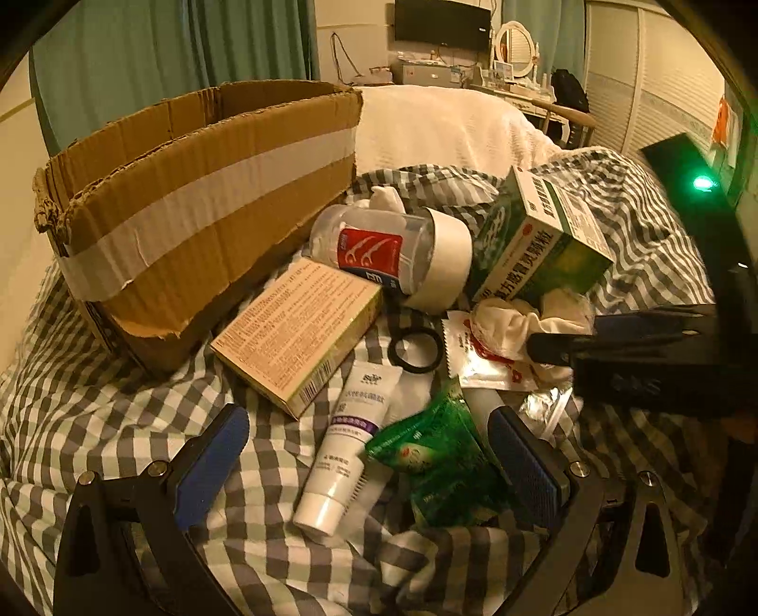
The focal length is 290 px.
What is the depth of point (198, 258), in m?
0.145
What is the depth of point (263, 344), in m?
0.171
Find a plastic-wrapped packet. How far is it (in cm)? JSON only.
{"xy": [477, 366], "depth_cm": 16.9}
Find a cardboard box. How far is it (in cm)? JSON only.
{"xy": [298, 330], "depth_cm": 17.7}
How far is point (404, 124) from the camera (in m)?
0.398
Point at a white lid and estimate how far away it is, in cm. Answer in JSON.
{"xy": [443, 283], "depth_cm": 18.7}
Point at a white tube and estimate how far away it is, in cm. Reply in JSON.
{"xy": [364, 398], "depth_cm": 16.3}
